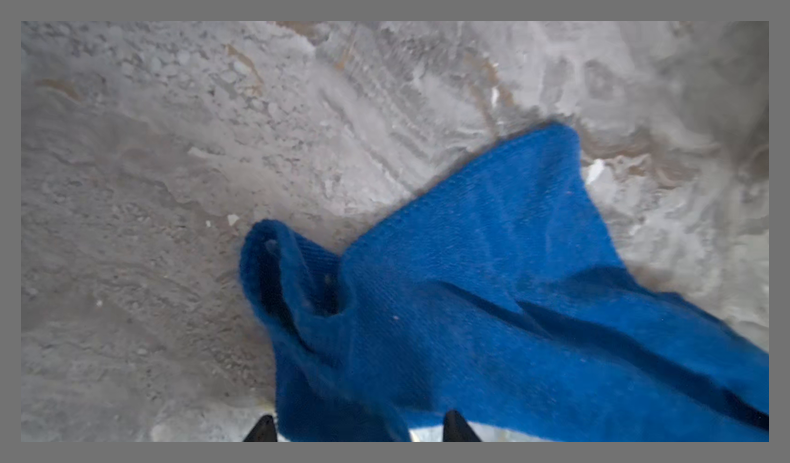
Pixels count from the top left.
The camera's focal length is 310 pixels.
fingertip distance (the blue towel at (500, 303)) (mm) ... 74
